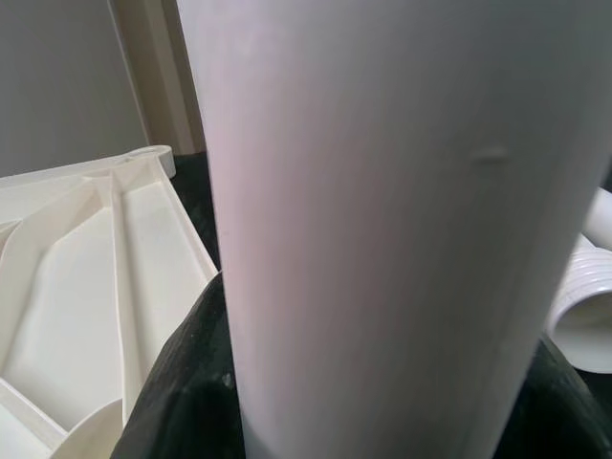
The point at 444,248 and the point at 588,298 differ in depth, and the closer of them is the point at 444,248.
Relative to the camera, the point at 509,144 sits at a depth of 4.4 centimeters.
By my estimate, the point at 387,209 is 4.7 centimeters from the camera.
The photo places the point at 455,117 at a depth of 4.3 centimeters.
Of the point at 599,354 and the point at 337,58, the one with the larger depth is the point at 599,354.
